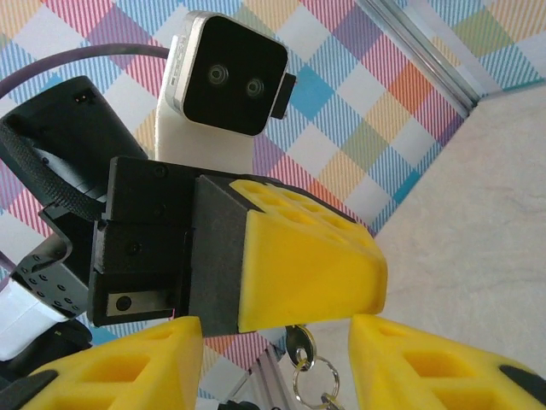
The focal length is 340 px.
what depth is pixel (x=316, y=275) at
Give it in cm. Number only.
8.9

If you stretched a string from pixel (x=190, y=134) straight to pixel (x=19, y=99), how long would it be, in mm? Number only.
655

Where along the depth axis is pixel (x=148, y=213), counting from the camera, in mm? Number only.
127

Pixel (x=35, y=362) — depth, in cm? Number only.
38.3

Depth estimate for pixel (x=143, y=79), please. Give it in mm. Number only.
655

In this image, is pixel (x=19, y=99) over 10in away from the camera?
yes

